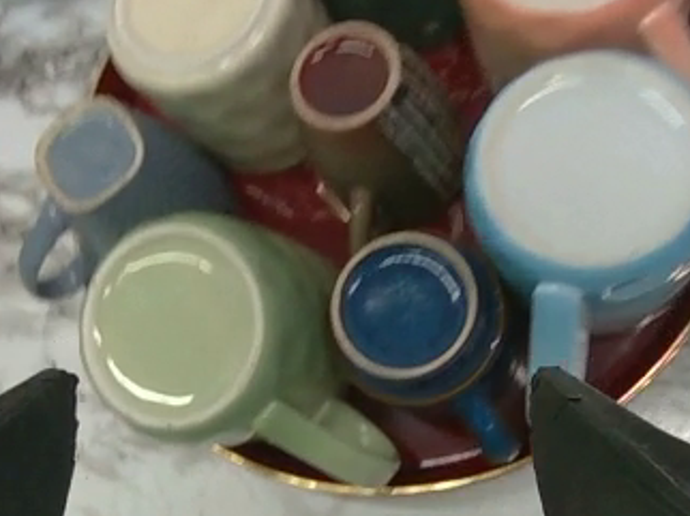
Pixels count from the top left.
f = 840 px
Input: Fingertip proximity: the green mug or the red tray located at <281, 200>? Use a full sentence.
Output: Out of the green mug and the red tray, the TCP is closer to the green mug.
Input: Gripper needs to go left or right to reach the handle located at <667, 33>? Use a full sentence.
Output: The side of the gripper that the handle located at <667, 33> is on is the right.
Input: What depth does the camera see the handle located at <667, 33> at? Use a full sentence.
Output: The distance between the camera and the handle located at <667, 33> comes out to 28.4 centimetres.
